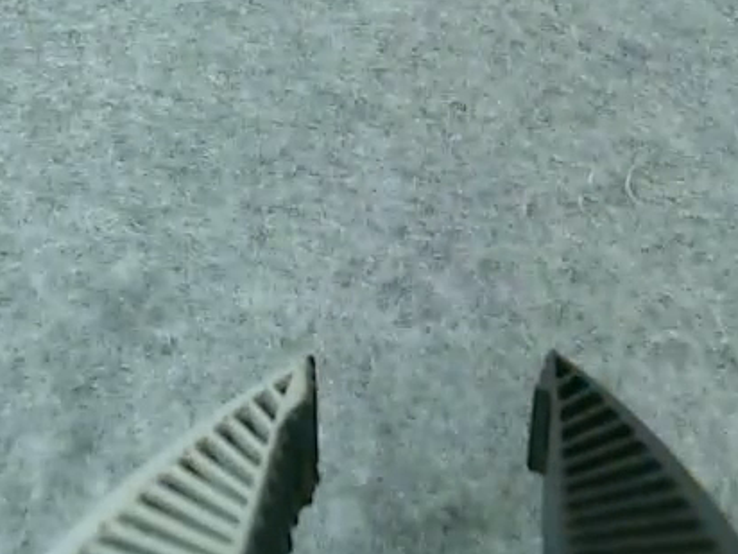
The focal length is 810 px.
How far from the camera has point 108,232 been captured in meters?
0.222

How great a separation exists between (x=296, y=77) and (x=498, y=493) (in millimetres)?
138

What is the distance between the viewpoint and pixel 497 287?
0.748ft

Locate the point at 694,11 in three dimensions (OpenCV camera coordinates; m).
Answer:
(0.118, -0.096, 0.286)

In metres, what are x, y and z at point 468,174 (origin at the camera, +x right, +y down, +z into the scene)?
(0.030, -0.031, 0.244)

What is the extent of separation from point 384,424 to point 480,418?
0.084 ft

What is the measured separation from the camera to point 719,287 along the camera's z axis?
236 mm

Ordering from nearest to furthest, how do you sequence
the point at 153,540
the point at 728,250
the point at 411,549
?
the point at 153,540 < the point at 411,549 < the point at 728,250

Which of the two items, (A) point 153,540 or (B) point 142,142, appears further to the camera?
(B) point 142,142

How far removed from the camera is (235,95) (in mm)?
247

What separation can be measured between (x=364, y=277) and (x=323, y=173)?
0.036 metres

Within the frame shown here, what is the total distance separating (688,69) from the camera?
10.76 inches

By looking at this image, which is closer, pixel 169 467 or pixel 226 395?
pixel 169 467

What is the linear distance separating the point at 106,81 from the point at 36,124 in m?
0.024

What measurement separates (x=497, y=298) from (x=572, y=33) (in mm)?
109

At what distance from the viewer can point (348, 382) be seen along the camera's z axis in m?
0.211

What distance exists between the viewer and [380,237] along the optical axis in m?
0.231

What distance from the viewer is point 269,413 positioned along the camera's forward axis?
4.50 inches

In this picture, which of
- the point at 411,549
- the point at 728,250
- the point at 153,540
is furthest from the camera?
the point at 728,250

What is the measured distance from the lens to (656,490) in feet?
0.311

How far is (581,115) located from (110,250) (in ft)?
0.495

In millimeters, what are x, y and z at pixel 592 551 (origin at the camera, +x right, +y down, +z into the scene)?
(24, 30, 87)

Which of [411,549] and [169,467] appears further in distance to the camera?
[411,549]
